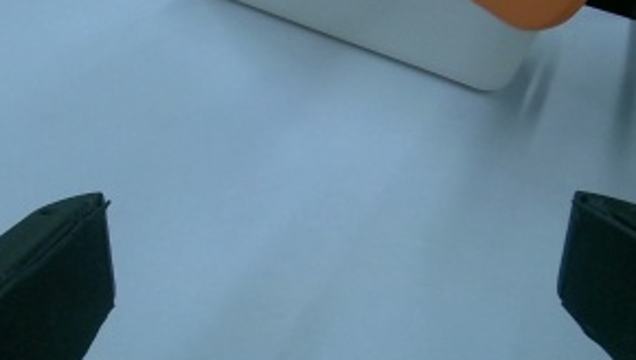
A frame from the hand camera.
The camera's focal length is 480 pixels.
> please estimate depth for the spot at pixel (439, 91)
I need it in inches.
13.3 inches
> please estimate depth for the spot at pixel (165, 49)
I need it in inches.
13.0 inches
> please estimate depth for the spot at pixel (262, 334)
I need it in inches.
7.8 inches
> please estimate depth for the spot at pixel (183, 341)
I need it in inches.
7.5 inches
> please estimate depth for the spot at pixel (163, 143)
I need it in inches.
10.5 inches
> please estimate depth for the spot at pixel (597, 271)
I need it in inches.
3.4 inches
